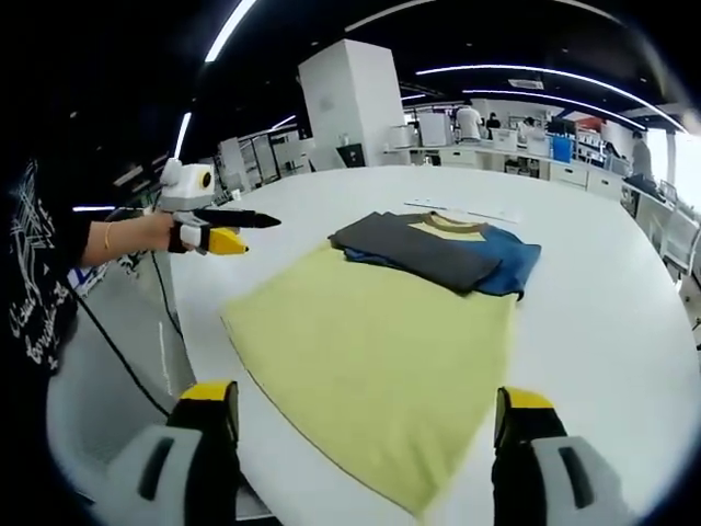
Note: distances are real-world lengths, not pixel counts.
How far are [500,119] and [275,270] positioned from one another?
6.905m

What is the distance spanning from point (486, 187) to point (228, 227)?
0.715 m

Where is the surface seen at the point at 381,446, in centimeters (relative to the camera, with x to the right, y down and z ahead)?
(1.4, 12.2, 13.7)

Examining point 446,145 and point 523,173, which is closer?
point 446,145

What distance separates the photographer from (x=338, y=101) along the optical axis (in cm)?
234.9

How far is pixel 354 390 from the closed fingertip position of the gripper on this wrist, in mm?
71

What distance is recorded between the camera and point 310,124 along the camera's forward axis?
284.0 cm

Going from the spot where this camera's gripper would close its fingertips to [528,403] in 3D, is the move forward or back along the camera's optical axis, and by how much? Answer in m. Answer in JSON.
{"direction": "back", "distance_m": 0.056}

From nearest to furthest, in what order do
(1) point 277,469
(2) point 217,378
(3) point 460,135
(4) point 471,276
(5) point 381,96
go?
(1) point 277,469 < (2) point 217,378 < (4) point 471,276 < (5) point 381,96 < (3) point 460,135

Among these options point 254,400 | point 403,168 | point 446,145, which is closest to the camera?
point 254,400

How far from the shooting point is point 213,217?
26.6 centimetres

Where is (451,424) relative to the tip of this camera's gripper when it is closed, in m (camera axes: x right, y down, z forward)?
(0.055, 0.053, 0.012)

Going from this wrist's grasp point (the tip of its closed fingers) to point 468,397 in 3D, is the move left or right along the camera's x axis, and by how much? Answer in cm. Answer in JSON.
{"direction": "right", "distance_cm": 7.3}

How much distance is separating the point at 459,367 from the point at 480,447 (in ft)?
0.251

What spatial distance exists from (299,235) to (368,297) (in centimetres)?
31.3

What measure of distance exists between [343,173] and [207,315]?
115.6 cm

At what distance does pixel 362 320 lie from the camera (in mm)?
254

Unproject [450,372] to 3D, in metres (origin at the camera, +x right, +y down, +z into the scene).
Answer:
(0.076, 0.079, 0.179)

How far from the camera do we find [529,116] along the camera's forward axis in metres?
3.434

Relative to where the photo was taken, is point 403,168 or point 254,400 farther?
point 403,168

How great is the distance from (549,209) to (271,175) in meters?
6.513

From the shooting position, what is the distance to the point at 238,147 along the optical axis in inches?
182.52

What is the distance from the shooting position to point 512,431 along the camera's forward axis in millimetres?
61

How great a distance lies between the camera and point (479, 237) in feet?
1.160

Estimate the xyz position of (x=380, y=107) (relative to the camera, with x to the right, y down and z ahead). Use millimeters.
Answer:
(239, -2335, 2480)

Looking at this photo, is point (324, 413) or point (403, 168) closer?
point (324, 413)

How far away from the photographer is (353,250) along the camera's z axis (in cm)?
38.1
